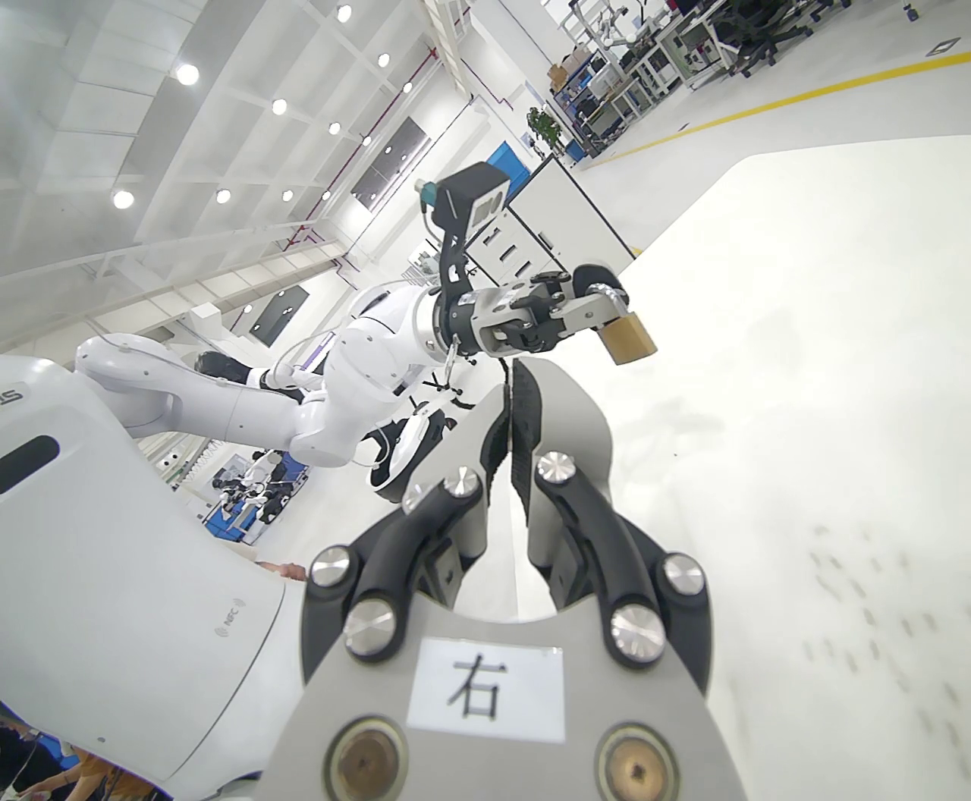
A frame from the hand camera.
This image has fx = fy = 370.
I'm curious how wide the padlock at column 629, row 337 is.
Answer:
29mm
